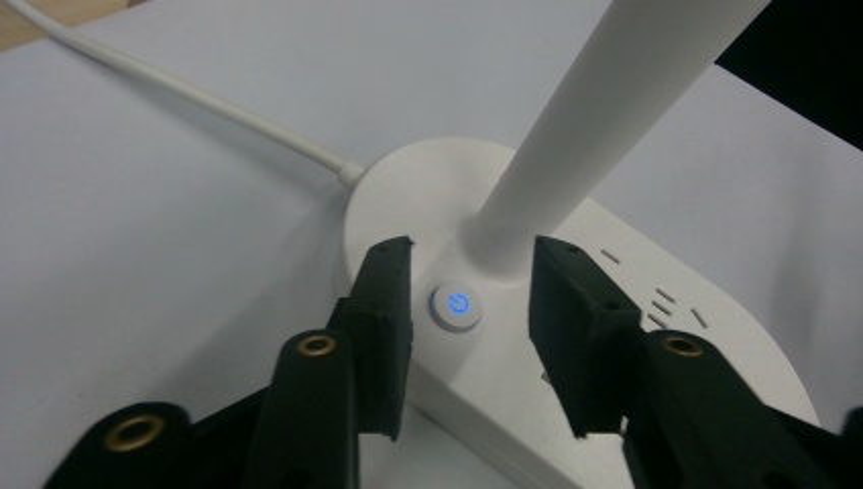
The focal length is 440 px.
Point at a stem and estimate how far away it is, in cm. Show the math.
Location: (611, 113)
Opposite edges: (564, 76), (635, 144)
Size in the image = √((635 − 564)² + (144 − 76)²) = 98 px
Physical size ≈ 2.1 cm
Distance from the camera = focal length × physical size / size in the image = 440 × 2.1 / 98 = 9.4 cm
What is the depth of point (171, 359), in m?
0.134
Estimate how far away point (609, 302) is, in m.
0.072
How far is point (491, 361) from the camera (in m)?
0.130
